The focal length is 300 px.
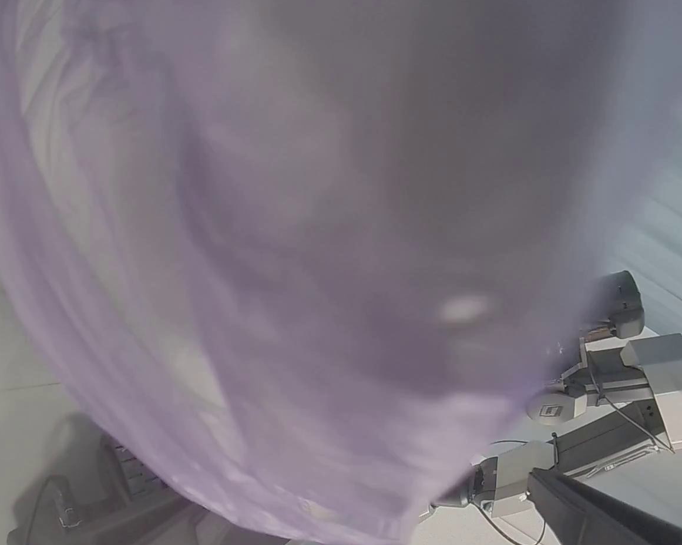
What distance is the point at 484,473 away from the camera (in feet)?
1.19

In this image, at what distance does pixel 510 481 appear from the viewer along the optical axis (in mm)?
317

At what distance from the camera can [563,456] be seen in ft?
0.93

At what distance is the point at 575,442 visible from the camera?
0.28 meters
